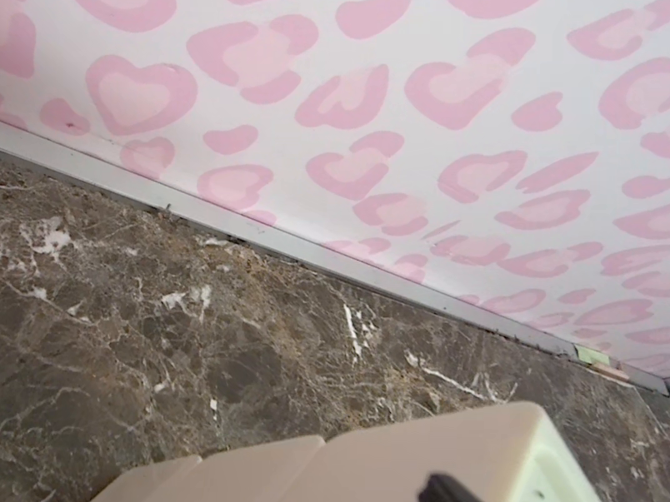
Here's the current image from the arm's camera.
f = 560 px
Query: Estimate how far from the lens the surface at x=327, y=234 is. In millimetres, please.
Result: Estimated at 519 mm.
Query: Give me the depth of the surface at x=565, y=344. In millimetres, please.
Result: About 789 mm from the camera.
Query: What distance is the surface at x=273, y=61 from the camera at (millimetres)?
Result: 333 mm from the camera.
Query: Given the surface at x=297, y=133 and the surface at x=407, y=295, return the one farther from the camera.
Result: The farther one is the surface at x=407, y=295.
